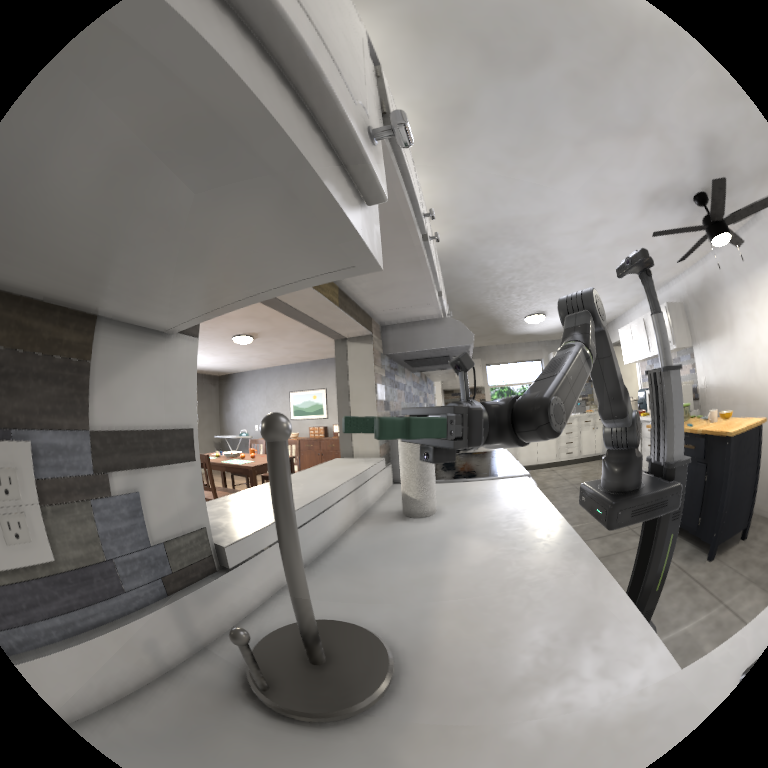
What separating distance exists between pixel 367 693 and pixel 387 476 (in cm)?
99.8

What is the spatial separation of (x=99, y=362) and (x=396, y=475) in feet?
3.923

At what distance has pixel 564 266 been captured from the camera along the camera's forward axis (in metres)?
2.013

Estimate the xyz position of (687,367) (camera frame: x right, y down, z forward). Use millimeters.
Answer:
(3401, -185, 1799)

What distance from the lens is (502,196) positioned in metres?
1.257

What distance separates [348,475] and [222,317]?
2777mm

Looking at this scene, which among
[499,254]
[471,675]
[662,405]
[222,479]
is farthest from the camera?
[222,479]

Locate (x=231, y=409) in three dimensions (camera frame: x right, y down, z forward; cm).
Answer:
(-375.2, 62.7, 617.8)

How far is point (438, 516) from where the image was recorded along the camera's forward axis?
0.782 metres

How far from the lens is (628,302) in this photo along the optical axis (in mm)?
2668

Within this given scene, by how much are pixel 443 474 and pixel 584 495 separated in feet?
2.295

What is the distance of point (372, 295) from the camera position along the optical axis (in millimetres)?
983

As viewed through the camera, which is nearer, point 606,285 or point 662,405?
point 662,405

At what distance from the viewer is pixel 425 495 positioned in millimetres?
791

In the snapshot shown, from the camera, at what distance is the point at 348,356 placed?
1.230 metres

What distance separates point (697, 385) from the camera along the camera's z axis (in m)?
1.638

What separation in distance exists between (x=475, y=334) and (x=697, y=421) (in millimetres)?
3502

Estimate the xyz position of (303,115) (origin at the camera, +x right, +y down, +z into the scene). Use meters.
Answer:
(-0.041, -0.138, 0.093)

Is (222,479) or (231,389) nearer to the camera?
(222,479)

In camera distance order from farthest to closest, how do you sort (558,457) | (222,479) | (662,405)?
(558,457), (222,479), (662,405)

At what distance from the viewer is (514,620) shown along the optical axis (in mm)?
279

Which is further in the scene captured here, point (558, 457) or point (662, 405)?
point (558, 457)

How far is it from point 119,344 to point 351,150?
0.323 metres
